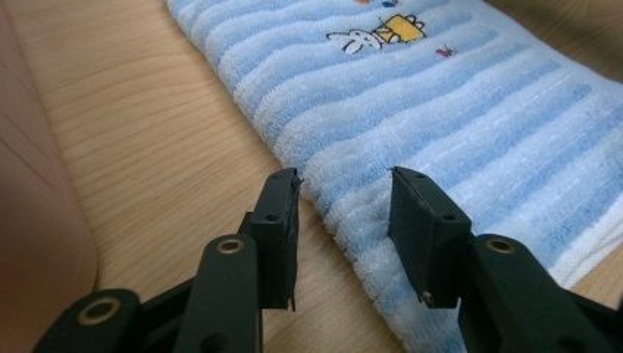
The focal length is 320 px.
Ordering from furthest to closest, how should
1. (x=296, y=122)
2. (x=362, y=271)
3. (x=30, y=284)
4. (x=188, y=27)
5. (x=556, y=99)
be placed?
(x=188, y=27) → (x=556, y=99) → (x=296, y=122) → (x=362, y=271) → (x=30, y=284)

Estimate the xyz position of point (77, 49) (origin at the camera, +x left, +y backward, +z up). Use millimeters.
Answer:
(128, -172, 69)

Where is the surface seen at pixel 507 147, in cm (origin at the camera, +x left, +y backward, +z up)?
(-8.2, -13.3, 1.2)

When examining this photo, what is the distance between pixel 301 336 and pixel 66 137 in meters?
0.132

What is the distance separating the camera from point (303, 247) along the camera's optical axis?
0.117 meters

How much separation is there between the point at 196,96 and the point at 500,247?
0.469ft

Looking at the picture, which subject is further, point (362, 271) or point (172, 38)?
point (172, 38)

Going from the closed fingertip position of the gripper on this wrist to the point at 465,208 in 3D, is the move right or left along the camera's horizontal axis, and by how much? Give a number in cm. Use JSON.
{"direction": "right", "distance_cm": 4.7}

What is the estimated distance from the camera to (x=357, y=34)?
0.167 meters

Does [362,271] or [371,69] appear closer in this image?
[362,271]

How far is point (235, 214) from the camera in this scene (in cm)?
12.3

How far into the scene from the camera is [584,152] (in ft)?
0.437

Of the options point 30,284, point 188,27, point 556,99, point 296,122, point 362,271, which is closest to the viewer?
point 30,284

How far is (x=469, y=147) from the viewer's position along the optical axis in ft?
0.432

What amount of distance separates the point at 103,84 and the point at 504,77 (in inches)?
7.83

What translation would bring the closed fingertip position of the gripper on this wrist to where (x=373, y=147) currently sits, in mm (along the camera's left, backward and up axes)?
(-15, -11, 19)

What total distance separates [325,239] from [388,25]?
0.412ft

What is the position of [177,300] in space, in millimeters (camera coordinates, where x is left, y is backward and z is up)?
(28, -65, -25)

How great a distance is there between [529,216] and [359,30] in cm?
12.0

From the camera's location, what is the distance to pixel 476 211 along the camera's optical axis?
0.388 ft

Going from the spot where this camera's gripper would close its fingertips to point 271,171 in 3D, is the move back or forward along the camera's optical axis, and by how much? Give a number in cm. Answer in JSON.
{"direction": "forward", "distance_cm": 2.1}

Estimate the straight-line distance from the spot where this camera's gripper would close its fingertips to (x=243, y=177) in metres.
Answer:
0.043

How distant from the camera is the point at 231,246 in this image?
70 millimetres

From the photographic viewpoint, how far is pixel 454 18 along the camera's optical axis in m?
0.181

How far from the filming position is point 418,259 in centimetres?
7.8

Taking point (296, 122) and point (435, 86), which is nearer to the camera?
point (296, 122)

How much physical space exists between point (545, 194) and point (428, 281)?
8.3 cm
